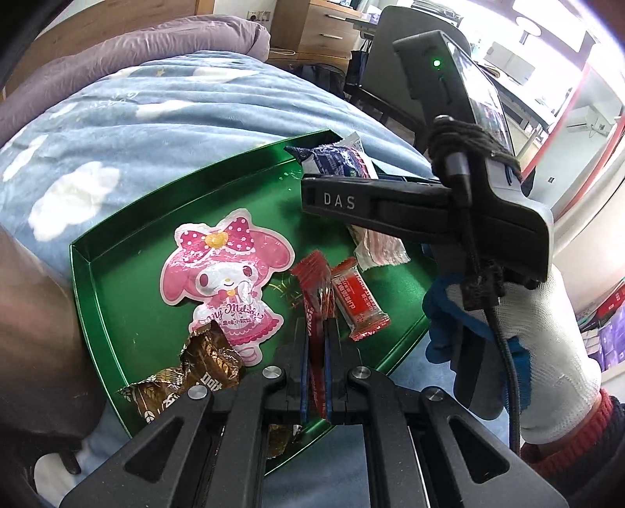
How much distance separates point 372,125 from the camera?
35.6 cm

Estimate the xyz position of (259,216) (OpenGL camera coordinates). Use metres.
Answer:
(-0.048, 0.042, -0.210)

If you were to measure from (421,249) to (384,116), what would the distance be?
1300 mm

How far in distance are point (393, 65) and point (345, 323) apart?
95.2 centimetres

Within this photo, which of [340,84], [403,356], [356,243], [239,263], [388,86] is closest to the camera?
[403,356]

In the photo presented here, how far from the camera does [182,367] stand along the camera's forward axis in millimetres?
118

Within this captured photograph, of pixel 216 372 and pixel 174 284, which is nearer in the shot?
pixel 216 372

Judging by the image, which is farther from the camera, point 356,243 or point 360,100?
point 360,100

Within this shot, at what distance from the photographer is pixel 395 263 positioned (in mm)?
191

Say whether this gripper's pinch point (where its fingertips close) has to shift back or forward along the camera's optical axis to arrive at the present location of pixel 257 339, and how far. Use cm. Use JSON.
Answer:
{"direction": "forward", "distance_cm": 1.9}

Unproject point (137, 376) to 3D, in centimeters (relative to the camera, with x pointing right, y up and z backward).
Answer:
(-12.5, -8.0, -12.2)

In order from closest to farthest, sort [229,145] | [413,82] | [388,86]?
1. [413,82]
2. [229,145]
3. [388,86]

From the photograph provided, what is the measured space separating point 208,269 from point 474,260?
163 millimetres

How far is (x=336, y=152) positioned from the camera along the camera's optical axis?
183 millimetres

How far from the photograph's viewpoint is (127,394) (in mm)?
96

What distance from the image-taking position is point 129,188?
0.19 meters

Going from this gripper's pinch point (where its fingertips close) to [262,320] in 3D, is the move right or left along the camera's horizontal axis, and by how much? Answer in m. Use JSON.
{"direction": "left", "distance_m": 0.035}

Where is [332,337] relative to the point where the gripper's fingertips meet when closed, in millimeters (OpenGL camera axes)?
(9, 2, 27)

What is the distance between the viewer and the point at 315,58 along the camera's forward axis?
3.676 feet

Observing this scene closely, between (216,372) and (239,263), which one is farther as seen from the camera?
(239,263)

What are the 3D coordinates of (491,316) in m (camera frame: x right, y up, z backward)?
(0.071, -0.021, -0.075)

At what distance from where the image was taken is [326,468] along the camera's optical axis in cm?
11.6

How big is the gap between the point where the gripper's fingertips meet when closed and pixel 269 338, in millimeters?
44

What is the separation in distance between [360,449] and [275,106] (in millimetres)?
440

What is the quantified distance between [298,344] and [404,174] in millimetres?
274

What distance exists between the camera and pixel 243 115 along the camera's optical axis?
0.920 feet

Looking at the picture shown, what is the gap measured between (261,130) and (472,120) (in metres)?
0.28
